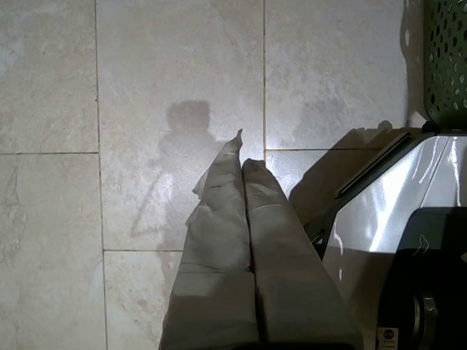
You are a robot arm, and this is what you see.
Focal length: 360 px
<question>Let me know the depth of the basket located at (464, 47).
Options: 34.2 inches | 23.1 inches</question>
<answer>23.1 inches</answer>
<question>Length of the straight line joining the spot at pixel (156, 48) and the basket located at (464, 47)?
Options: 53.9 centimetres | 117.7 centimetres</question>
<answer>53.9 centimetres</answer>
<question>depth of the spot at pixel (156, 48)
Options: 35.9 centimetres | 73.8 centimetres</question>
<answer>73.8 centimetres</answer>
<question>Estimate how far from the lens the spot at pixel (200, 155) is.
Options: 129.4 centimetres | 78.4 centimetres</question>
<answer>78.4 centimetres</answer>
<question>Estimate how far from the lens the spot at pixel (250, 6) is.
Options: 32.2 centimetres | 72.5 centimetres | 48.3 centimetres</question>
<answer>72.5 centimetres</answer>
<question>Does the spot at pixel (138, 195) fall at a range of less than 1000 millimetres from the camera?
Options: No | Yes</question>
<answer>Yes</answer>
